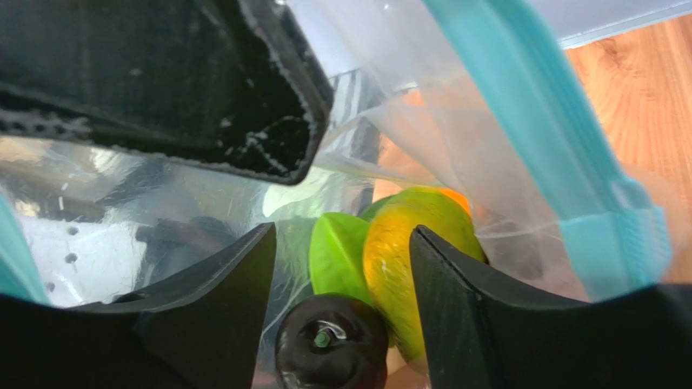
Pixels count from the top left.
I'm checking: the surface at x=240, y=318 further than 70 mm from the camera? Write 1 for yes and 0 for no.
1
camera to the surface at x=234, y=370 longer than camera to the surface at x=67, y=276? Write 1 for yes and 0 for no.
0
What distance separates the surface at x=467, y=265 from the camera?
98 mm
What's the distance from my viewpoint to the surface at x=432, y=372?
115 mm
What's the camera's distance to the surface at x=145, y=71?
37 mm
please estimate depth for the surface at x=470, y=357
80 mm
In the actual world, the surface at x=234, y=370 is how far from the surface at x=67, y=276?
171 mm
